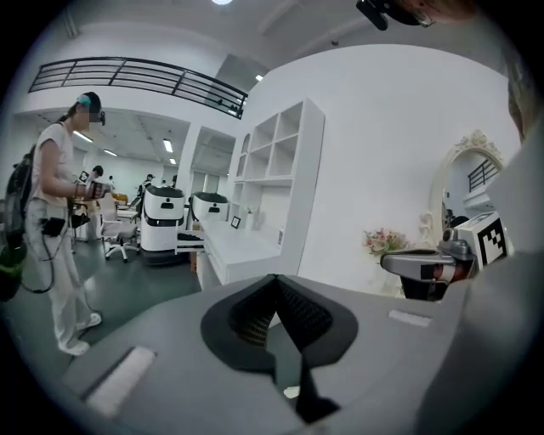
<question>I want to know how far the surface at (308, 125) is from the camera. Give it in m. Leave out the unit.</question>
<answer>0.771</answer>
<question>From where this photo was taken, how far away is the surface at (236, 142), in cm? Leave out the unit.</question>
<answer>228.9</answer>
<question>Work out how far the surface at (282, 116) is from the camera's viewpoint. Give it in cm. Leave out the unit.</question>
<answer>93.2</answer>
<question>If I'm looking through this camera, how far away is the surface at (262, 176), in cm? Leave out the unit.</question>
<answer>137.3</answer>
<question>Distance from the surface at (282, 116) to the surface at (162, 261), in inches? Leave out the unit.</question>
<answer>83.2</answer>
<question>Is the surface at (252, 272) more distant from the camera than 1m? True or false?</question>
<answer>False.</answer>
